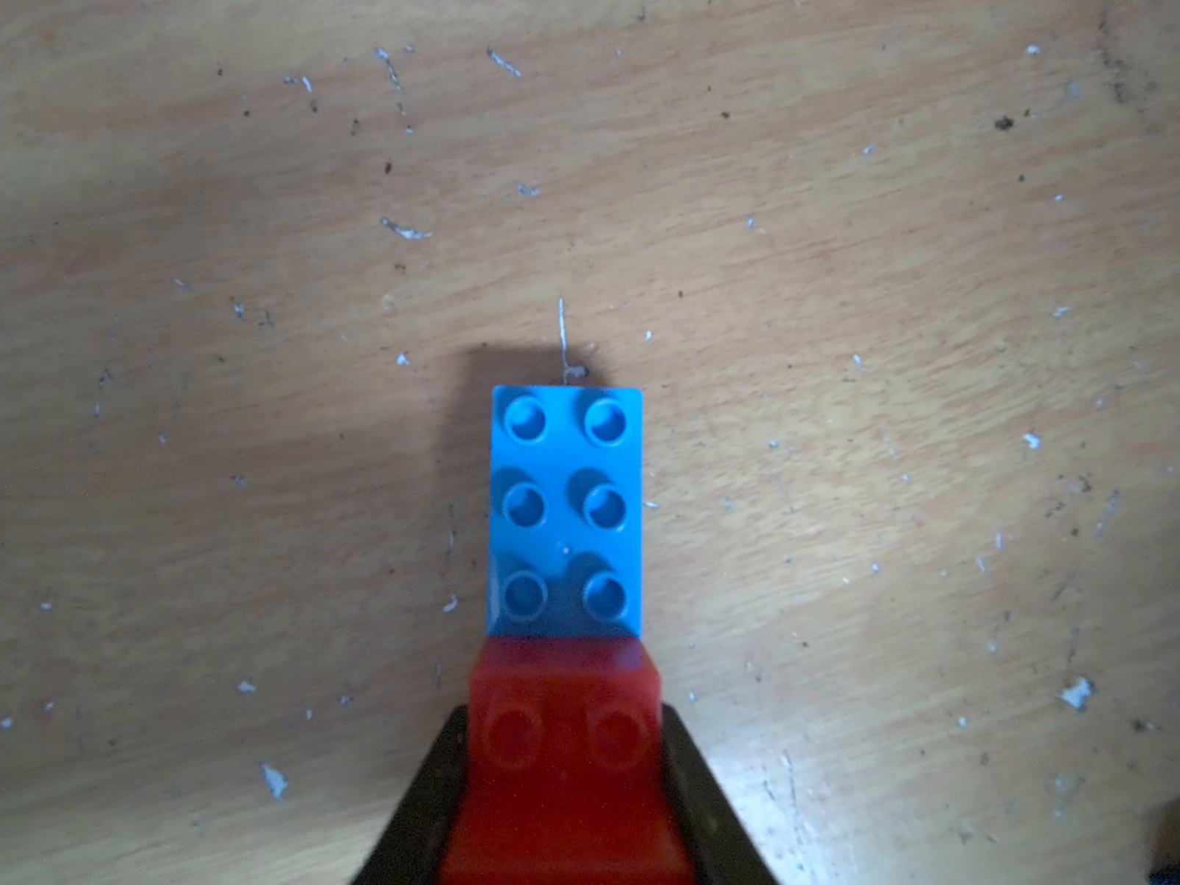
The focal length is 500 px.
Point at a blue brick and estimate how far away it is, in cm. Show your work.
Location: (568, 434)
Edge pixels: (489, 510), (642, 513)
Size in pixels = sqrt((642 - 489)**2 + (513 - 510)**2) = 153 px
True size ~ 2.9 cm
Depth = focal length * true size / size in pixels = 500 * 2.9 / 153 = 9.5 cm
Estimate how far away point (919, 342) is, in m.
0.124
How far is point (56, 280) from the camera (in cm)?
11.9
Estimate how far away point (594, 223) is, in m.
0.124
